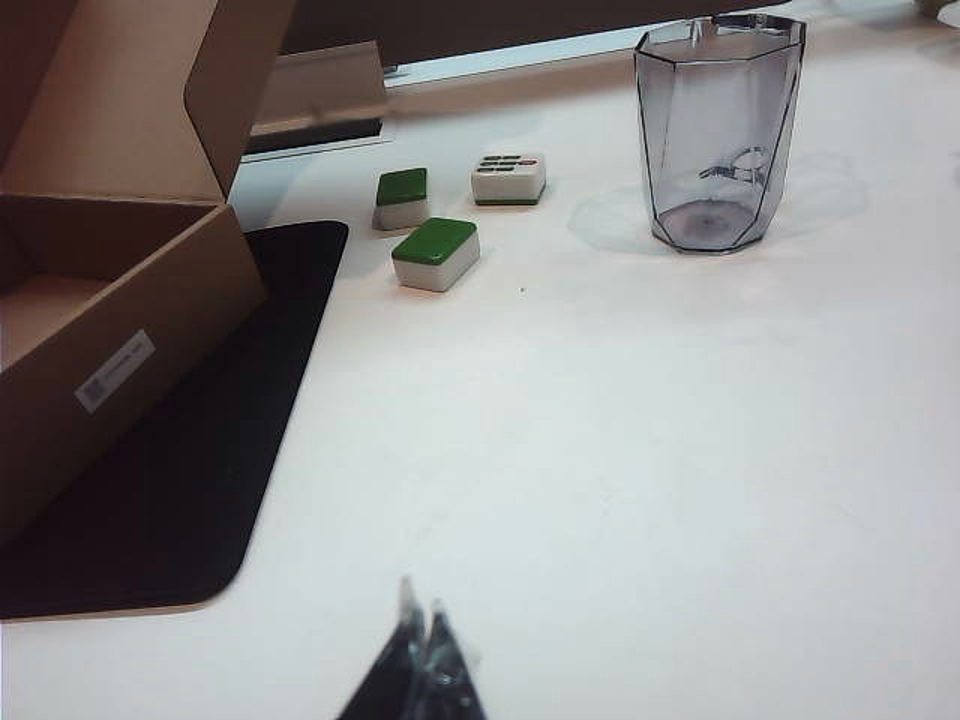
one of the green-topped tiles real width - 5 cm
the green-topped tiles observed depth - 37 cm
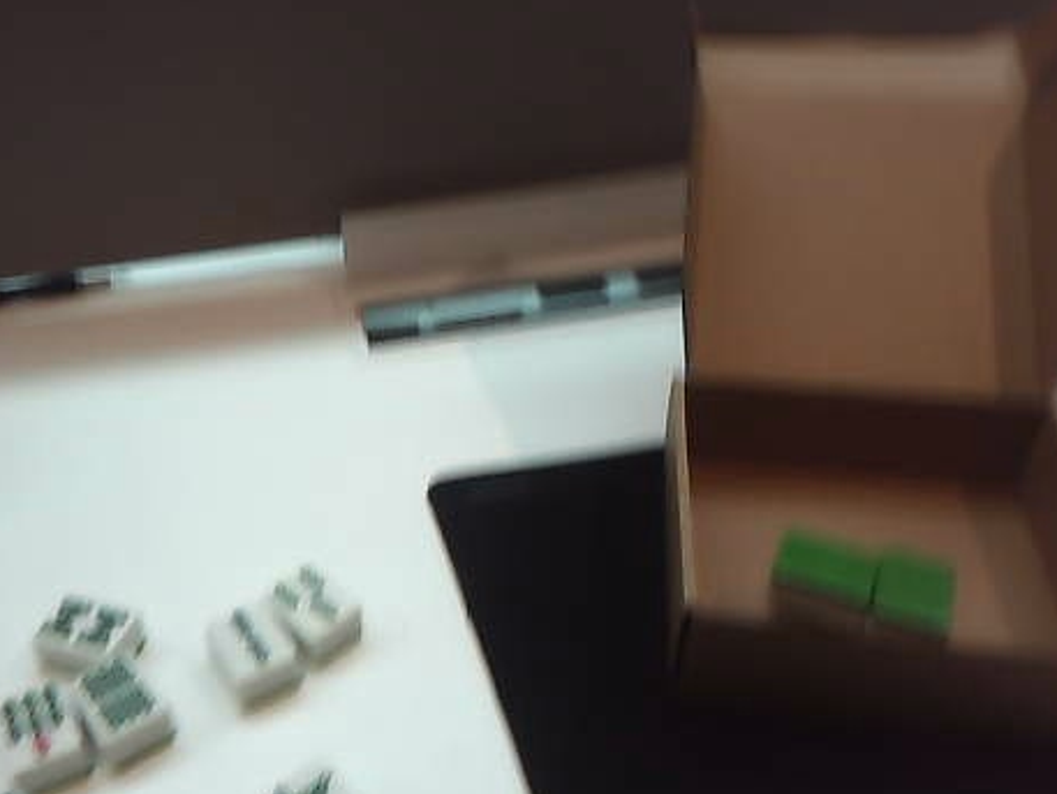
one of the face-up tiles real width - 3 cm
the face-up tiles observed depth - 48 cm
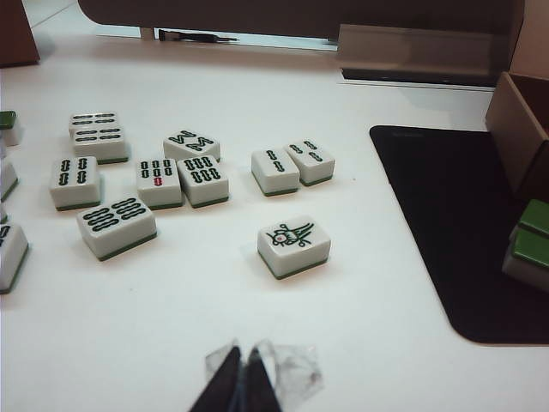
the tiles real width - 5 cm
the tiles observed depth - 26 cm
